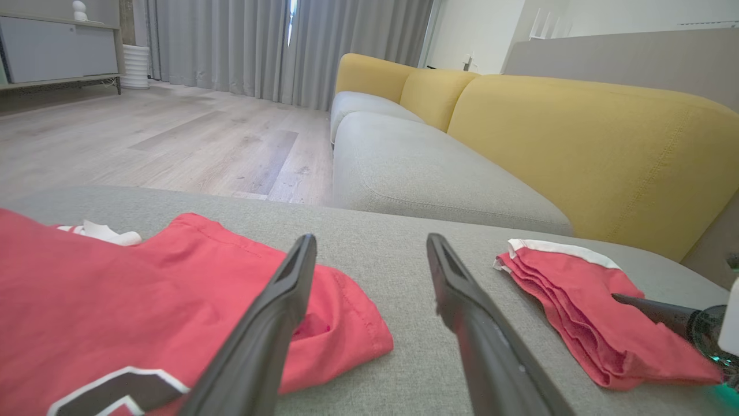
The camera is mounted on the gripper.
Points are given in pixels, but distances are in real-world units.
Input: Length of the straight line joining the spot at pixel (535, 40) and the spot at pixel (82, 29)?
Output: Approx. 2.74m
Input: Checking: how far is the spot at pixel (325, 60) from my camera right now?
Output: Approx. 3.15m
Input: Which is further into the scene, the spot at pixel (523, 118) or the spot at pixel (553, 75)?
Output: The spot at pixel (553, 75)
